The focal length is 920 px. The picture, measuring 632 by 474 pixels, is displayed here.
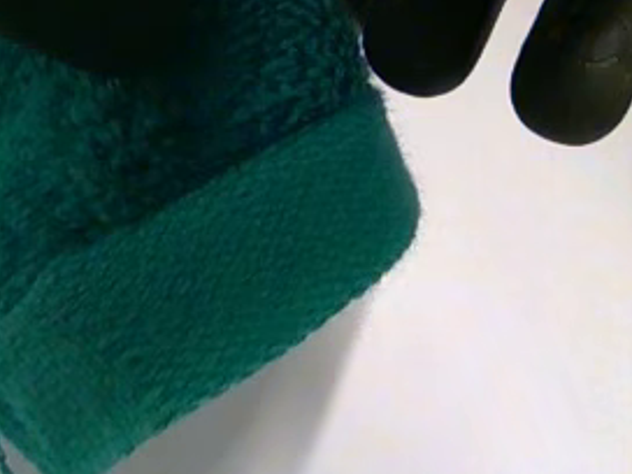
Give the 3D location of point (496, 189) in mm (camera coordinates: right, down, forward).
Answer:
(63, -17, 326)

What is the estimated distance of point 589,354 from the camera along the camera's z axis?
0.29 metres

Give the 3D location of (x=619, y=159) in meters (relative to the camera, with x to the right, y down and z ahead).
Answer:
(0.139, -0.036, 0.424)

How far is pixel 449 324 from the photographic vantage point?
0.833 feet

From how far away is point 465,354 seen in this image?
0.25 meters

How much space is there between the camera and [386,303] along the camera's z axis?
0.794 feet

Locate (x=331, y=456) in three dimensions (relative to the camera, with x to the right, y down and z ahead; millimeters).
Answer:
(3, 44, 196)

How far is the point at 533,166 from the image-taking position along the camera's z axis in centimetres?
36.0

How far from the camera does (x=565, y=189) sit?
0.36 meters

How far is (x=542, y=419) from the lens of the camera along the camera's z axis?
0.824 ft

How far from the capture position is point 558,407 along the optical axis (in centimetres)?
25.9

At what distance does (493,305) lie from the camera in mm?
274
